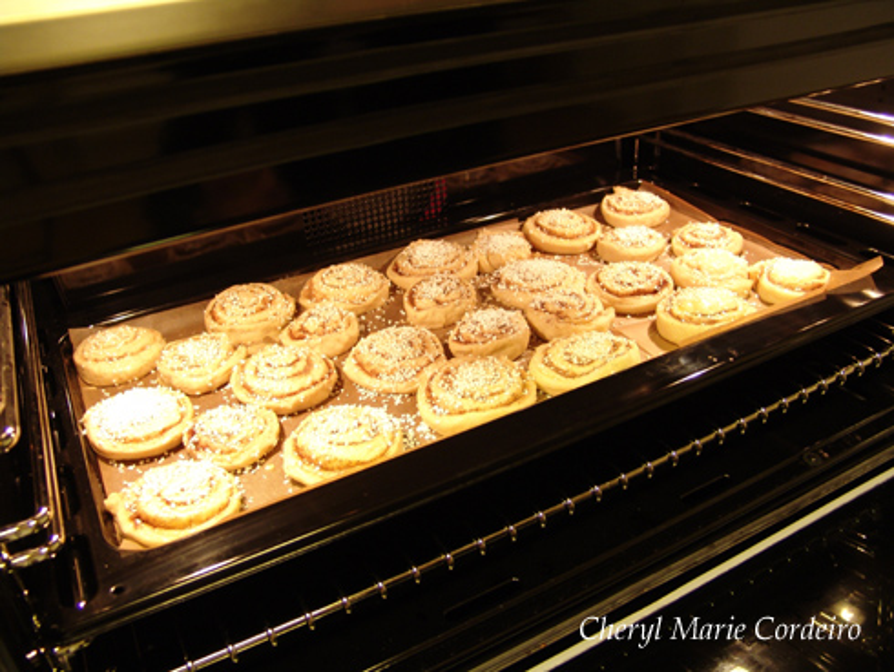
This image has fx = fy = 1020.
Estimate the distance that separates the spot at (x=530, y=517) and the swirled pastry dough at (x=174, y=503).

20.2 cm

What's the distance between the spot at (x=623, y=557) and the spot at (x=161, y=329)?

36.4 cm

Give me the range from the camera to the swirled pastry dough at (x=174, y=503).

57.8 cm

